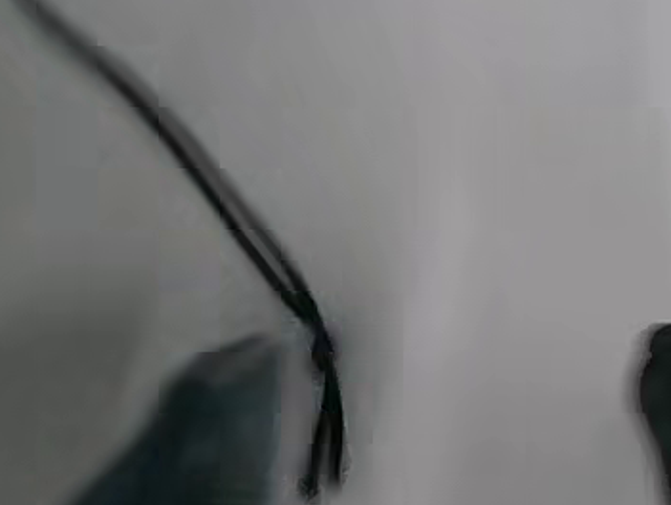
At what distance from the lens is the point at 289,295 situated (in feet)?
0.449

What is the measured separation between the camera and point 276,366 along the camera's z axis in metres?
0.092

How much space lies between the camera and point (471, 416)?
125mm

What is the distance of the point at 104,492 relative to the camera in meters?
0.065

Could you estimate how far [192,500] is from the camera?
0.064 m

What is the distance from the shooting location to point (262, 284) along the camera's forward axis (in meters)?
0.137
